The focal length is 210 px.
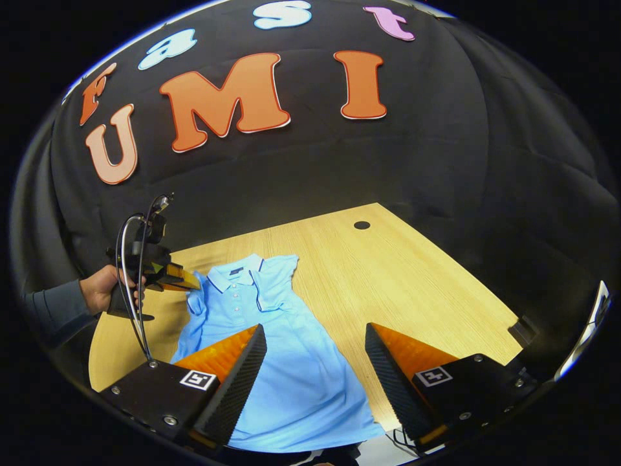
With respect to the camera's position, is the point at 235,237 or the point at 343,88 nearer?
the point at 343,88

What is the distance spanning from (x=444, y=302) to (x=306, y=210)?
53.4cm

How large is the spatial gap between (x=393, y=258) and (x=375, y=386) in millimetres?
339

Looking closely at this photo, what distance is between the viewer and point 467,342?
0.745 ft

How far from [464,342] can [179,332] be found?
558mm

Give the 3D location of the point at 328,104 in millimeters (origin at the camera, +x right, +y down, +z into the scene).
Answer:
(51, -417, 487)

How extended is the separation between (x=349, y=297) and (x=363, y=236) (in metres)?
0.248

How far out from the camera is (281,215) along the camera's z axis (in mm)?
704

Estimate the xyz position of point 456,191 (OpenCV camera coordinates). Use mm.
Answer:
(553, -185, 635)

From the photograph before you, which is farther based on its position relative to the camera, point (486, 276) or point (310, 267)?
point (486, 276)

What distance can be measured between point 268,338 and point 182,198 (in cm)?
54.0

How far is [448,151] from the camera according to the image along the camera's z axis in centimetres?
58.7

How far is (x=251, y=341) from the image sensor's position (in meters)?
0.115

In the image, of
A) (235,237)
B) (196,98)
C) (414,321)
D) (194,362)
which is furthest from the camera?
(235,237)

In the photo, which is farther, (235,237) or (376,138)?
(235,237)

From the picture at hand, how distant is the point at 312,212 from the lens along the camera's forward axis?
72.7 cm

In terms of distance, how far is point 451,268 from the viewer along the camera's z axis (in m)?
0.398

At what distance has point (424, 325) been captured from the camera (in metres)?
0.289

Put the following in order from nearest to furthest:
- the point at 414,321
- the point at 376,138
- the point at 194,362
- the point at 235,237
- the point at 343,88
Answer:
the point at 194,362 → the point at 414,321 → the point at 343,88 → the point at 376,138 → the point at 235,237

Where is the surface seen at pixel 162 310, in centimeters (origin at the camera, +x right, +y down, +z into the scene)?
(-38.0, 22.2, 39.5)

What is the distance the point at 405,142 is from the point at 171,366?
0.788 m

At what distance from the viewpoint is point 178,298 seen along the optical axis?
0.440m

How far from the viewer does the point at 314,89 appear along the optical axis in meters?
0.450
